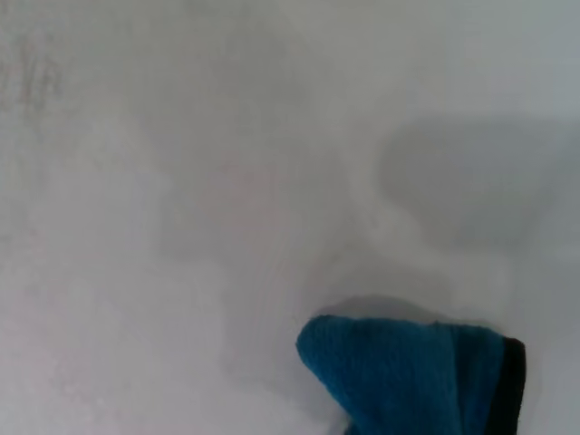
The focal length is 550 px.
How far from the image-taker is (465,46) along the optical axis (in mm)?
250

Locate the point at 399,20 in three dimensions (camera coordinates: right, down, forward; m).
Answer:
(0.046, -0.088, 0.245)

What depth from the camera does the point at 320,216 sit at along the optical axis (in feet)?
0.789

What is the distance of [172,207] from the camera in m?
0.230

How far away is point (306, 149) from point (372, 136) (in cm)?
3.0

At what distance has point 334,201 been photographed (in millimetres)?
242

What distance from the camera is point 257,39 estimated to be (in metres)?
0.230

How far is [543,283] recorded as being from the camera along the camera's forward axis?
0.252m

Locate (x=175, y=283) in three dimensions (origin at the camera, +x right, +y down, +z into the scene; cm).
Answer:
(-4.9, 2.6, 22.5)

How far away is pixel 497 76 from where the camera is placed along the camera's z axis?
0.828ft

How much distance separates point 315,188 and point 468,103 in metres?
0.080

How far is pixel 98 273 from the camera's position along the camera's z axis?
8.67 inches

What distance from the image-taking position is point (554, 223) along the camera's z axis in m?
0.251

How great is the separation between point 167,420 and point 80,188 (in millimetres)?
101

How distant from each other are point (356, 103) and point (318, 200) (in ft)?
0.151

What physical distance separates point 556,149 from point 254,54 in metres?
0.143

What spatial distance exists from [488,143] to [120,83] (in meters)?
0.163

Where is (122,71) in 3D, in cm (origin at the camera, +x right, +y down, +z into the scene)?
(-7.0, -6.0, 22.4)
